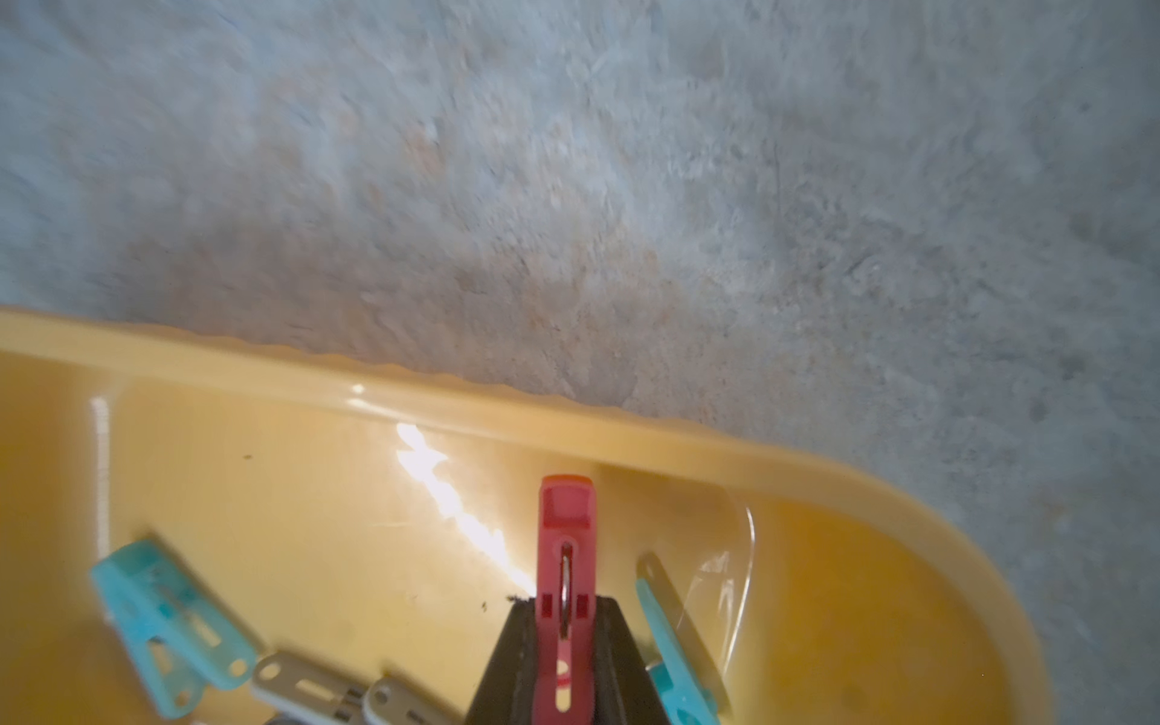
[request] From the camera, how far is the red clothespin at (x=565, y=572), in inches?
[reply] Somewhere near 3 in.
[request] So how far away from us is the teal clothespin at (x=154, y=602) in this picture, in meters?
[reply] Approximately 0.13 m.
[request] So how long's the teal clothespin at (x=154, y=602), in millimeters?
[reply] I make the teal clothespin at (x=154, y=602) about 50 mm.
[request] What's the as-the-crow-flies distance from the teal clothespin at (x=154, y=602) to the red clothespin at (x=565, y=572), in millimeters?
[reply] About 142 mm apart.
